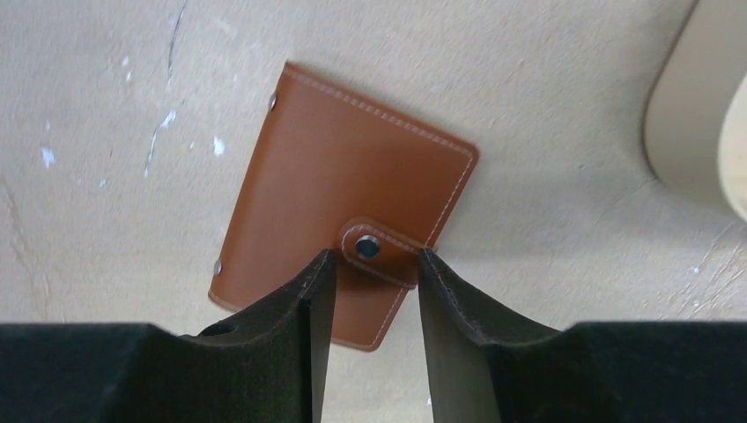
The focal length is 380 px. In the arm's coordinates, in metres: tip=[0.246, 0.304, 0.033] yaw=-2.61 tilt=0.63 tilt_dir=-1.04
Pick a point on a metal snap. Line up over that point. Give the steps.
Metal snap: pixel (366, 244)
Where the gripper would land: (376, 252)
Error right in the picture ≈ -0.003 m
Error up in the picture ≈ 0.004 m
Picture right, in the arm's axes = (cos(yaw), sin(yaw)) = (cos(-2.61), sin(-2.61)) = (-0.862, -0.507)
Picture up, in the arm's axes = (-sin(yaw), cos(yaw)) = (0.507, -0.862)
Move = error right × picture right + error up × picture up = -0.003 × (-0.862, -0.507) + 0.004 × (0.507, -0.862) = (0.005, -0.002) m
New position = tip + move = (0.246, 0.304) + (0.005, -0.002) = (0.251, 0.302) m
Distance to move = √(0.005² + (-0.002)²) = 0.005 m
Lined up already (within 0.02 m)? 0.005 < 0.02, so yes
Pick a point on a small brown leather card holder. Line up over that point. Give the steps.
Small brown leather card holder: pixel (358, 174)
Where the gripper would land: (376, 252)
Error right in the picture ≈ -0.007 m
Error up in the picture ≈ 0.032 m
Picture right, in the arm's axes = (cos(yaw), sin(yaw)) = (cos(-2.61), sin(-2.61)) = (-0.862, -0.507)
Picture up, in the arm's axes = (-sin(yaw), cos(yaw)) = (0.507, -0.862)
Move = error right × picture right + error up × picture up = -0.007 × (-0.862, -0.507) + 0.032 × (0.507, -0.862) = (0.022, -0.024) m
New position = tip + move = (0.246, 0.304) + (0.022, -0.024) = (0.268, 0.280) m
Distance to move = √(0.022² + (-0.024)²) = 0.033 m
Lined up already (within 0.02 m)? 0.033 ≥ 0.02, so no
